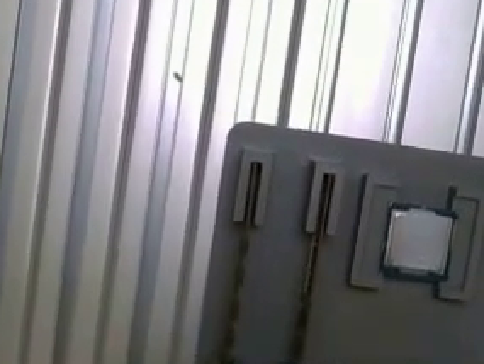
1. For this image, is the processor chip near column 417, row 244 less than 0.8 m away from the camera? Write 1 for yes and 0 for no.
1
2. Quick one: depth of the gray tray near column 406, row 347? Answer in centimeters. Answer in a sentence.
The estimated depth of the gray tray near column 406, row 347 from the camera is 35.4 cm.
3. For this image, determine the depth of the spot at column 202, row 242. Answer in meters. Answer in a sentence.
Looking through the camera, the spot at column 202, row 242 is about 0.359 m away.
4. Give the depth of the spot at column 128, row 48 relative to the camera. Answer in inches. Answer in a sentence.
The camera is separated from the spot at column 128, row 48 by 13.9 in.
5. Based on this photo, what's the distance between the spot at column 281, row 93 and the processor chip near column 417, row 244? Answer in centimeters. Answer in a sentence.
Between the spot at column 281, row 93 and the processor chip near column 417, row 244, the distance is 10.6 cm.
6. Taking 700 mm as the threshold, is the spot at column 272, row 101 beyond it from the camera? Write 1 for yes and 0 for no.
0
